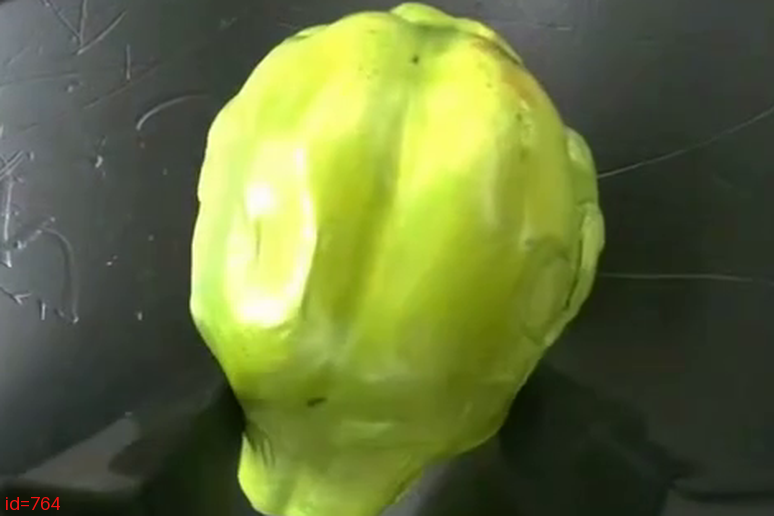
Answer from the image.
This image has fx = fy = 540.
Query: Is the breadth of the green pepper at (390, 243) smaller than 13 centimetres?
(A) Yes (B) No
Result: (A)
